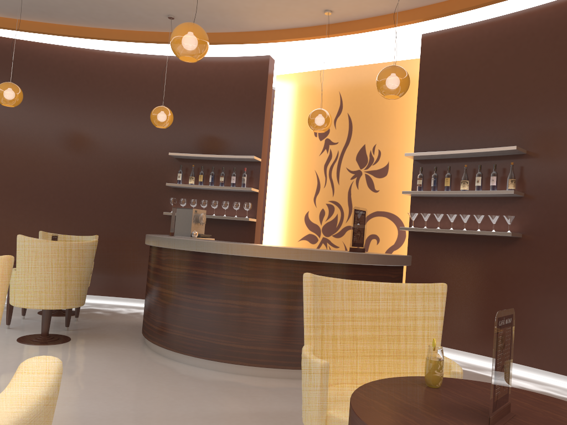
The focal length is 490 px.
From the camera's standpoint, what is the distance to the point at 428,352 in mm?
1797

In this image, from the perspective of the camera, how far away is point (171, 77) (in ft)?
24.5

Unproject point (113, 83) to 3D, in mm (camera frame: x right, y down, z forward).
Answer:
(-2586, -1955, 7459)

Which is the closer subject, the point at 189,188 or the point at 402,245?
the point at 402,245

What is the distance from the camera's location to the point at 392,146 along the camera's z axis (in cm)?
689

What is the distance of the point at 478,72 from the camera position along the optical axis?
5522 millimetres

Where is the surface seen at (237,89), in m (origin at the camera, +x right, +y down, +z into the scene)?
(-0.68, -1.81, 7.25)

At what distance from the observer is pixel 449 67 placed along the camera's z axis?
576 cm

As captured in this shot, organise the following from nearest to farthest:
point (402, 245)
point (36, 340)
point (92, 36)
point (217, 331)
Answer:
point (217, 331) → point (36, 340) → point (402, 245) → point (92, 36)

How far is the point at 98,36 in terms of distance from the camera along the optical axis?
23.4ft

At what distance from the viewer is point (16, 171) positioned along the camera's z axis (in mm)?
7217

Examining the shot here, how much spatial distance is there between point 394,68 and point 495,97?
1745 millimetres

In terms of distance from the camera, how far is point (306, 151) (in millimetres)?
7578

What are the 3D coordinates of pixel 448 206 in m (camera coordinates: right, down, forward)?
(1.88, -0.07, 5.62)

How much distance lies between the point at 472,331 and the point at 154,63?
18.9 feet

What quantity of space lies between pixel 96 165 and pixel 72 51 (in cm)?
176

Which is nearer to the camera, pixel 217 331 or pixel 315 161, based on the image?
pixel 217 331

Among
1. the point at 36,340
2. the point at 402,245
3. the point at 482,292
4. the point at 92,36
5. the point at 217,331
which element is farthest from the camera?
the point at 92,36

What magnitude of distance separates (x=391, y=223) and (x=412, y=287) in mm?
4330

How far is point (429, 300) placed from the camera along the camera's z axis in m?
2.48

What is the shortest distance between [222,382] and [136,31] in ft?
17.7

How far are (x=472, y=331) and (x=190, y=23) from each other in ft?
13.7
